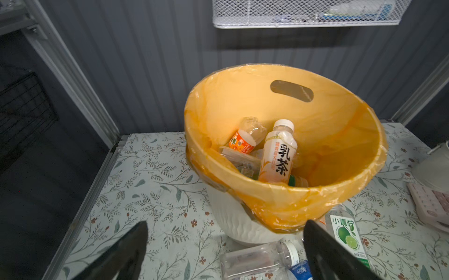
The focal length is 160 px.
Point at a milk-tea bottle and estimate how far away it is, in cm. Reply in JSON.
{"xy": [278, 155], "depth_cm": 28.1}
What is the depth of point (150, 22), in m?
0.40
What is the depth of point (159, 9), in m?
0.39
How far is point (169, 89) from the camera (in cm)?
53.3
